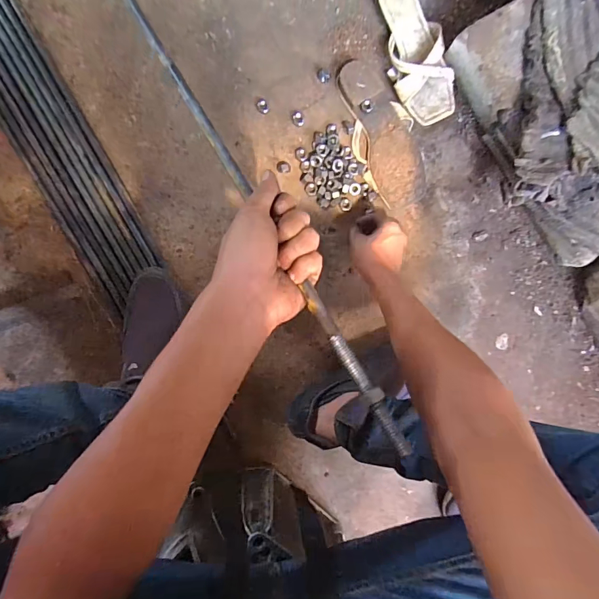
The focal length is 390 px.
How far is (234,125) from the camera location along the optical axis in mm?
634

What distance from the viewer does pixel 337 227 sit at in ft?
2.130

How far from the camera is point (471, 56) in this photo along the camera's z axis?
0.610m

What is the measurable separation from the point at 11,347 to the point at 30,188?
24.5 centimetres

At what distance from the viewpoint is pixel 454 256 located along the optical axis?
0.672 m

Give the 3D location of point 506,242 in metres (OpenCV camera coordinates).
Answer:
(0.357, -0.098, 0.681)

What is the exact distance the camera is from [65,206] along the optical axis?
23.55 inches

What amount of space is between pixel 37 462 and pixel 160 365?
0.191m

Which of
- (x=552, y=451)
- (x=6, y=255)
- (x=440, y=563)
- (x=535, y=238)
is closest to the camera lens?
(x=440, y=563)

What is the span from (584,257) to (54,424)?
2.504 ft

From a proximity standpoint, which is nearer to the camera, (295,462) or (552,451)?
(552,451)

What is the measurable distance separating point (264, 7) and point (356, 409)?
0.649 meters

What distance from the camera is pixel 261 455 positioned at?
63.2cm

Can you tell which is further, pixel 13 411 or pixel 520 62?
pixel 520 62

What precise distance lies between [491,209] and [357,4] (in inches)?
16.15

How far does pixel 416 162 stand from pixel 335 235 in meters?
0.177

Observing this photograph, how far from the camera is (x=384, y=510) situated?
2.184 feet

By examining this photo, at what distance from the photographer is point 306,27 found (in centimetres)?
65.1

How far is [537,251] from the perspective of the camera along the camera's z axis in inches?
26.98

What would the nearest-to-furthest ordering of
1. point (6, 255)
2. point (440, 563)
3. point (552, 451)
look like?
point (440, 563) → point (552, 451) → point (6, 255)

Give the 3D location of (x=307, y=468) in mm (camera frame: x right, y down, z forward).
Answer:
(12, 277, 647)

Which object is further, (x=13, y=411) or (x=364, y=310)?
(x=364, y=310)

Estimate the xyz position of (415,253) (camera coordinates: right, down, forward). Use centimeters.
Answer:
(19.4, -7.8, 66.2)
